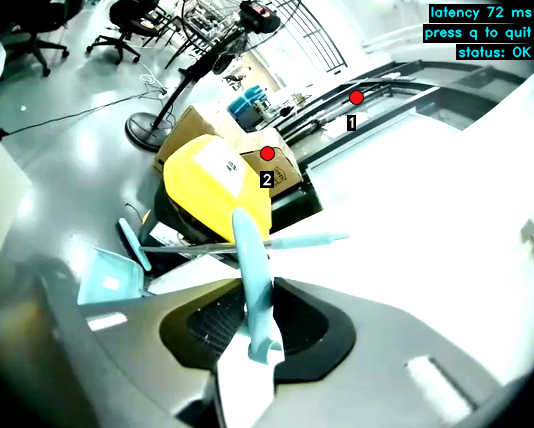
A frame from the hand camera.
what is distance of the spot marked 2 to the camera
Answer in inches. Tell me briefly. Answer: The spot marked 2 is at a depth of 27.9 inches.
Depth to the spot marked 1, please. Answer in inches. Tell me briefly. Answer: The estimated depth of the spot marked 1 from the camera is 57.0 inches.
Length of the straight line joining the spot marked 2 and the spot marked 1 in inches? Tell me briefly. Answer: As the crow flies, the spot marked 2 to the spot marked 1 is 79.6 inches.
